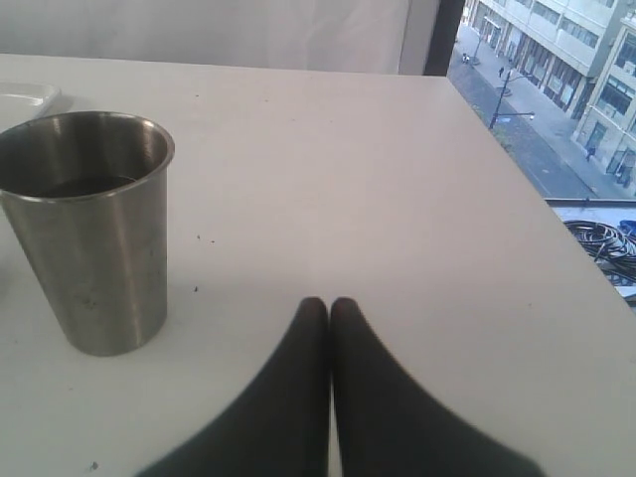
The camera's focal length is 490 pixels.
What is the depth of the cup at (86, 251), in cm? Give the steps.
Real size ≈ 14.5 cm
Endpoints: (86, 111), (86, 353)
Size in pixels = 353 − 111 = 242 px
Depth = focal length × real size / size in pixels = 490 × 14.5 / 242 = 29.4 cm
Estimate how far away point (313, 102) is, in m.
0.640
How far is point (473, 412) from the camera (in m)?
0.287
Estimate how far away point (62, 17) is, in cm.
76.2
